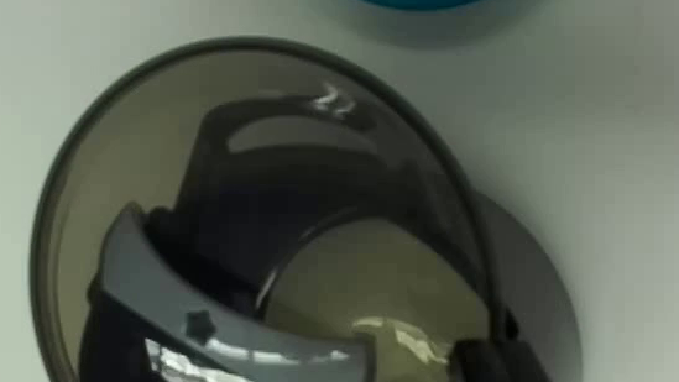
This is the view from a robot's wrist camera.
Query: Could you estimate how far the spot at (8, 166) is from the camera?
Options: 9 cm | 17 cm | 5 cm | 31 cm
Result: 31 cm
Query: Could you estimate how far the spot at (24, 365) is from the camera?
Options: 20 cm | 32 cm | 13 cm
Result: 32 cm
Query: Could you estimate how far the spot at (631, 329) is from the camera?
Options: 24 cm | 34 cm
Result: 24 cm
Query: Could you estimate how far the spot at (481, 113) is from the camera?
Options: 35 cm | 25 cm | 18 cm
Result: 25 cm
Query: Could you estimate how far the spot at (0, 292) is from the camera?
Options: 17 cm | 5 cm | 32 cm | 9 cm
Result: 32 cm
Query: Could you estimate how far the spot at (8, 156) is from the camera?
Options: 31 cm | 79 cm | 20 cm | 50 cm
Result: 31 cm
